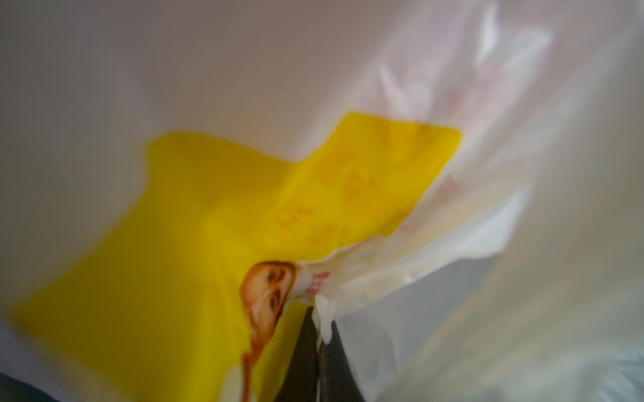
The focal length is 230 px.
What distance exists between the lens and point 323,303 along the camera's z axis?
0.158 metres

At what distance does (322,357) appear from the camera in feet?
0.230
